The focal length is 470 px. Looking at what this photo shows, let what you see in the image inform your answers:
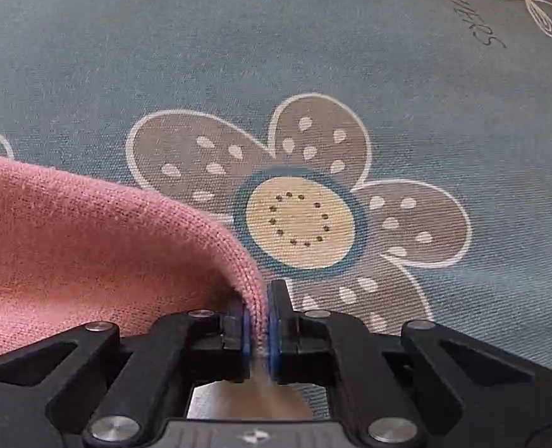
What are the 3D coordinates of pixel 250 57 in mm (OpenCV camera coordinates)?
(-13, -85, 230)

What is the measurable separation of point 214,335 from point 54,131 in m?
0.133

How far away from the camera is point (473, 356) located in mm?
78

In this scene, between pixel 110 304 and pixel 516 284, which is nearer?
pixel 110 304

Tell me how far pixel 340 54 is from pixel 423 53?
5.9cm

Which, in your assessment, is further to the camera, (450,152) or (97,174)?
(450,152)

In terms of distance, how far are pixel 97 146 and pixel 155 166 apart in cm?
2.7

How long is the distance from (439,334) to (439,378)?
2.1 centimetres

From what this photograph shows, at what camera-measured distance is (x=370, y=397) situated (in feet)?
0.215

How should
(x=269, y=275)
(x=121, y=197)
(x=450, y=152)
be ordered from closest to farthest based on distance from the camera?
(x=121, y=197) < (x=269, y=275) < (x=450, y=152)

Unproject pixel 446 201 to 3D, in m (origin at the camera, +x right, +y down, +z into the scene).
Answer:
(0.079, -0.009, 0.210)

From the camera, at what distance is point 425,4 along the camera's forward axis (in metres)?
0.295

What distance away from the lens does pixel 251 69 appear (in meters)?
0.227

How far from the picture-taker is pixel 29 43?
0.203 meters

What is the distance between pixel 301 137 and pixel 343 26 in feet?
0.310

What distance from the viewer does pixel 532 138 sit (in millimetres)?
248

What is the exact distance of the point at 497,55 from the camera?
0.286m

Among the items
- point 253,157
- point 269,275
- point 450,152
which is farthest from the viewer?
point 450,152

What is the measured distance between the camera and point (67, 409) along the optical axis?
6.3cm

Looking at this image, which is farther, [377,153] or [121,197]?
[377,153]

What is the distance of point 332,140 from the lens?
0.216 meters

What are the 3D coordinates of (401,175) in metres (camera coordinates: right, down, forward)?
(0.058, -0.022, 0.213)
